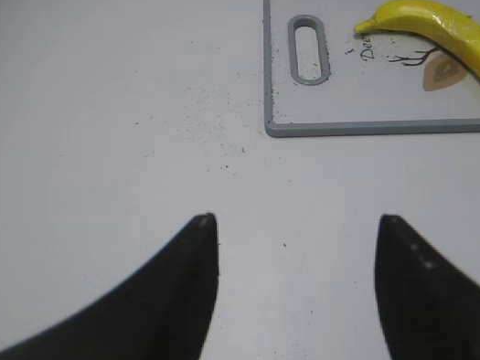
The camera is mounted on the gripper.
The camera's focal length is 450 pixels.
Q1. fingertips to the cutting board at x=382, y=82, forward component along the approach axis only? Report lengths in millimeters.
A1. 334

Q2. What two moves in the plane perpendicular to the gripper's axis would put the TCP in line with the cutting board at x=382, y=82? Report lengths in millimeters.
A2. right: 89, down: 40

